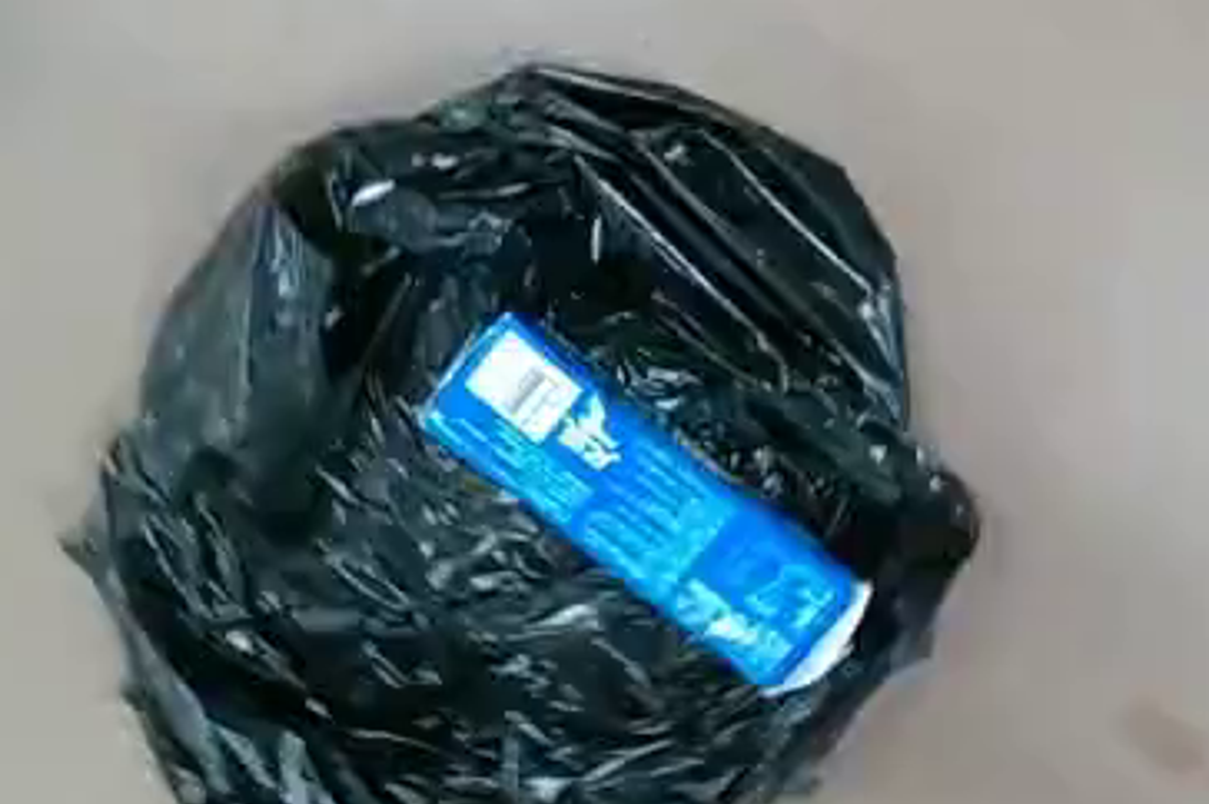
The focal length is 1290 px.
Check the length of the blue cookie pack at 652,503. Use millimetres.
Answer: Probably 188 millimetres.
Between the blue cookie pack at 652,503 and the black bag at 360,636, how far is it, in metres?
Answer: Estimated: 0.164 metres.
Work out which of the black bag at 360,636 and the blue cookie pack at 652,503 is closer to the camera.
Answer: The blue cookie pack, it seems.
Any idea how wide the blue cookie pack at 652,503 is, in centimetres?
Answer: 5.6 centimetres
